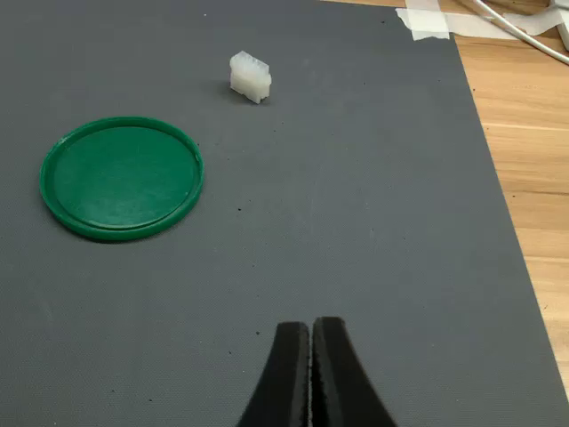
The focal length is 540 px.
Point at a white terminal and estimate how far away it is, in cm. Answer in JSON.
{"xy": [250, 76], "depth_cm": 34.4}
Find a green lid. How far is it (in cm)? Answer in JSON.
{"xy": [123, 179], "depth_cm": 30.1}
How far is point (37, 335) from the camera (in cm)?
24.4
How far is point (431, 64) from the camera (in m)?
0.401
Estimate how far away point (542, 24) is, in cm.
44.8
